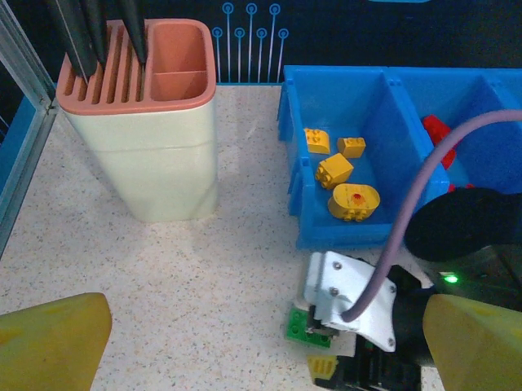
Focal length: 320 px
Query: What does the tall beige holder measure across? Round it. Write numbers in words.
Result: Twelve centimetres.
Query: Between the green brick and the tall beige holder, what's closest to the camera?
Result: The tall beige holder.
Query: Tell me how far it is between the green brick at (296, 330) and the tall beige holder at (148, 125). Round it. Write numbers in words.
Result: Twenty-six centimetres.
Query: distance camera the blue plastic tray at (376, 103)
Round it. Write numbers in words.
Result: Forty-six centimetres.
